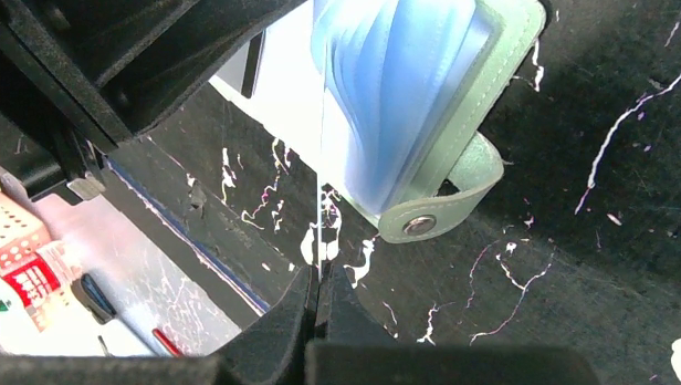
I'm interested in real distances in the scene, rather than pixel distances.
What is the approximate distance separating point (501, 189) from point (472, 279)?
0.043 meters

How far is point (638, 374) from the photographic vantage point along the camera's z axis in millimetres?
152

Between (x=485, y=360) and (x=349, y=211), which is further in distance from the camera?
(x=349, y=211)

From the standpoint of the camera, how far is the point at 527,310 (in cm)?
17.1

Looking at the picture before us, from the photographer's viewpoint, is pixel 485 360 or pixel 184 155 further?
pixel 184 155

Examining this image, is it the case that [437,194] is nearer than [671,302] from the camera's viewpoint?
No

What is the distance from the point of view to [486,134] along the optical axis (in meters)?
0.145

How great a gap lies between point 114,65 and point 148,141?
8.18 inches

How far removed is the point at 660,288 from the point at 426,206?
0.073 m

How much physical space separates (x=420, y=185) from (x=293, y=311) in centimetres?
8.3

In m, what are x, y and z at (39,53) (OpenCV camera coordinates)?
(-0.068, -0.031, 0.109)

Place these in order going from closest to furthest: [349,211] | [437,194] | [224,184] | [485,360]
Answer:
[485,360]
[437,194]
[349,211]
[224,184]

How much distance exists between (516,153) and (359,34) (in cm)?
5.9

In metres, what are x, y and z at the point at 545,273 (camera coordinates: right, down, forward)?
(0.069, 0.027, 0.159)

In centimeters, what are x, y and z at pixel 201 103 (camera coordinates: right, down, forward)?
(-7.3, -4.6, 25.4)

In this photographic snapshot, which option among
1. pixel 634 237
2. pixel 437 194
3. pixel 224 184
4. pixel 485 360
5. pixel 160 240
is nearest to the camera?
pixel 485 360

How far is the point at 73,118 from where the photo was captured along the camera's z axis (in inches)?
4.98

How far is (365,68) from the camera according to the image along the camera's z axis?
0.143m

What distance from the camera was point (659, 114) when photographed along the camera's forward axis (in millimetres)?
116

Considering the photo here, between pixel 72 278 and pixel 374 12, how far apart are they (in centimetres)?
70.0

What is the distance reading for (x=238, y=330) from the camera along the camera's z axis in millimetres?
375

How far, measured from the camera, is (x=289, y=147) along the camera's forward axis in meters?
0.222

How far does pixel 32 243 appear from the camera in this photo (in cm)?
69.2
